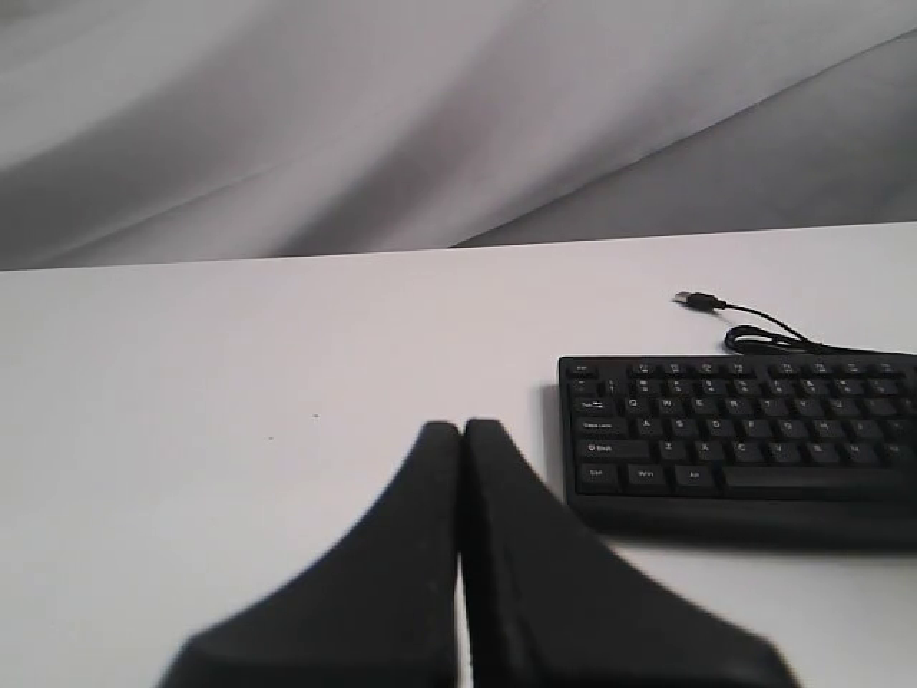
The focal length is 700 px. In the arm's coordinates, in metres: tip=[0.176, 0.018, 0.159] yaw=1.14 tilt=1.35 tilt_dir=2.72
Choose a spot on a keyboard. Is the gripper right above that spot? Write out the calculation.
Keyboard: at (745, 429)
Going straight down, the gripper lands: below the picture
Offset right in the picture ≈ 0.143 m
Offset up in the picture ≈ 0.199 m
Picture right, in the arm's axes = (cos(yaw), sin(yaw)) = (cos(1.14), sin(1.14)) = (0.418, 0.909)
Picture up, in the arm's axes = (-sin(yaw), cos(yaw)) = (-0.909, 0.418)
Move = offset right × picture right + offset up × picture up = 0.143 × (0.418, 0.909) + 0.199 × (-0.909, 0.418) = (-0.121, 0.213) m
Target = tip + move = (0.176, 0.018) + (-0.121, 0.213) = (0.055, 0.231) m
Distance to move = √((-0.121)² + 0.213²) = 0.245 m
Lined up (within 0.02 m)? 0.245 ≥ 0.02, so no
